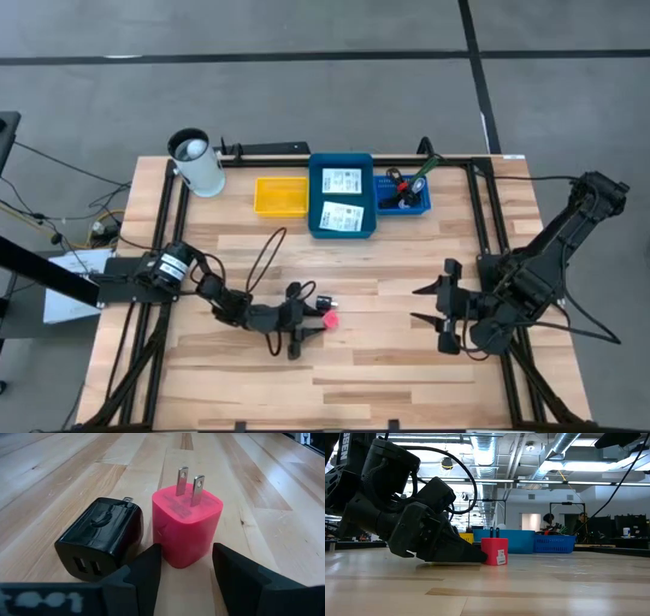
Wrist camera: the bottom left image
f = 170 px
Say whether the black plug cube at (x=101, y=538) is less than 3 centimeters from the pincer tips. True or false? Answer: False.
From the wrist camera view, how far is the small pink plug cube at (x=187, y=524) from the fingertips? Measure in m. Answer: 0.031 meters.
